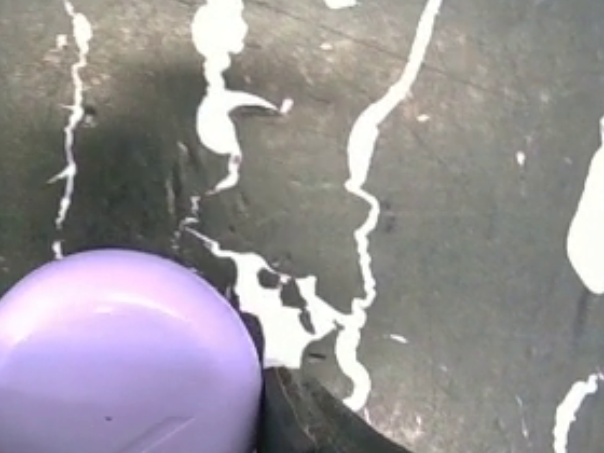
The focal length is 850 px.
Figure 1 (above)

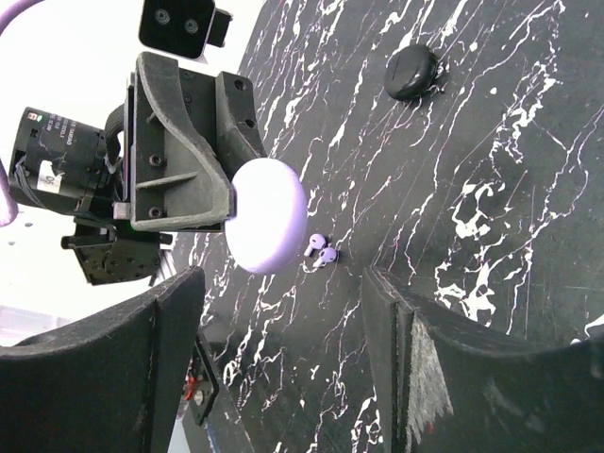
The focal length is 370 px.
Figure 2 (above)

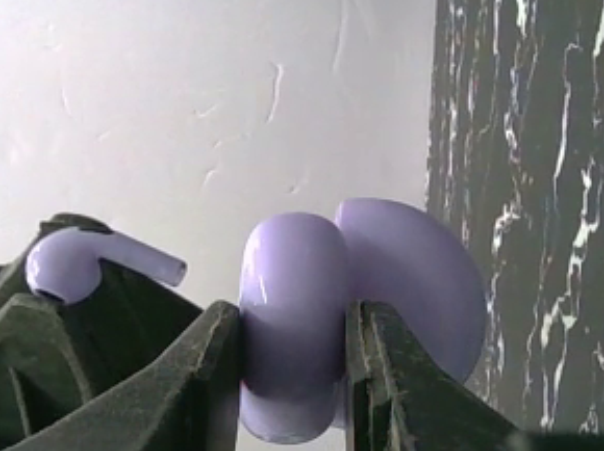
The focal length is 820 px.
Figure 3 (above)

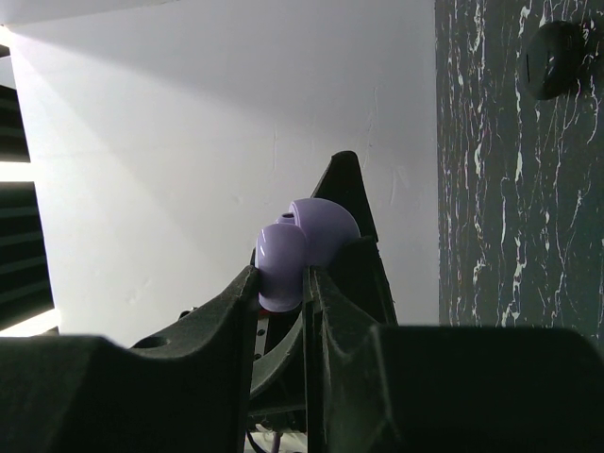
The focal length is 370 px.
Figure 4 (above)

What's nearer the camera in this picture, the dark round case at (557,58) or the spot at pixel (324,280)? the spot at pixel (324,280)
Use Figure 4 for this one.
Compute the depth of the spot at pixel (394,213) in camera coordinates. approx. 76.2 cm
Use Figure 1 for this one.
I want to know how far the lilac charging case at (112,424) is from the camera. approx. 12.8 cm
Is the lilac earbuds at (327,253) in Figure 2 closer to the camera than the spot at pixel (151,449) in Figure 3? nope
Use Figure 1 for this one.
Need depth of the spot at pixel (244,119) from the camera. approx. 14.7 cm
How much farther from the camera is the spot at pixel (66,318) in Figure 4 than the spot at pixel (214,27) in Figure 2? 69.8 cm
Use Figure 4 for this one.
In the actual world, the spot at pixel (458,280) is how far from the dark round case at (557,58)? approx. 39.8 cm
